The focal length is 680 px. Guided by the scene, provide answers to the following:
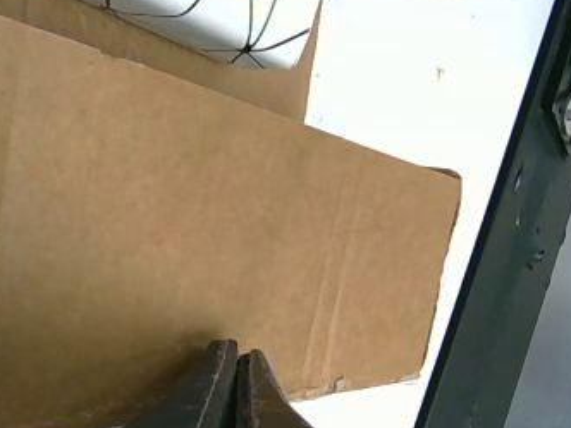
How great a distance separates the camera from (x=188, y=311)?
145 mm

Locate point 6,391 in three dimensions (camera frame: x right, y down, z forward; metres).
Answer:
(-0.050, 0.031, 0.116)

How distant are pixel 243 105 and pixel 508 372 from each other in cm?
41.7

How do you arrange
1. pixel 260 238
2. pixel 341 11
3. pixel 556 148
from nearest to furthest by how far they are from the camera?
pixel 260 238
pixel 341 11
pixel 556 148

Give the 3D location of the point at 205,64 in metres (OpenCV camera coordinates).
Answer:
(-0.026, -0.047, 0.220)

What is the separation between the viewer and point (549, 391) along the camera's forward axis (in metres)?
0.59

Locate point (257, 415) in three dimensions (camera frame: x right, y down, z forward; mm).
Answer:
(-4, 30, 98)

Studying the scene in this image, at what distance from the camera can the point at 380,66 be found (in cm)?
31.6

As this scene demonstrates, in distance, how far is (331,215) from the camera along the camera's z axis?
0.18m

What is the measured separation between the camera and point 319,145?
172 mm

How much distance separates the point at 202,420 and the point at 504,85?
37.8cm

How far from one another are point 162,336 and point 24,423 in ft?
0.11

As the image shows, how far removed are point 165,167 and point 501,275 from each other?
1.233 feet

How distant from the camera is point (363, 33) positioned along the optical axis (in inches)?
11.92

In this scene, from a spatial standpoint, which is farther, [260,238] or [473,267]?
[473,267]

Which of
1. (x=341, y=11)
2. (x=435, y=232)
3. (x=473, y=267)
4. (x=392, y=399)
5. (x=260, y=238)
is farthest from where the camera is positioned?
(x=473, y=267)

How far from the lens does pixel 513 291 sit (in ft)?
1.59

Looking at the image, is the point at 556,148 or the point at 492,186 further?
the point at 556,148

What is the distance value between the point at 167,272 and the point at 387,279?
90mm

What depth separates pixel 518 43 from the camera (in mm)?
437

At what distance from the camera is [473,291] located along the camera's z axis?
0.43m

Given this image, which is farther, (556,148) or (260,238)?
(556,148)

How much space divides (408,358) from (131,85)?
14.3 centimetres
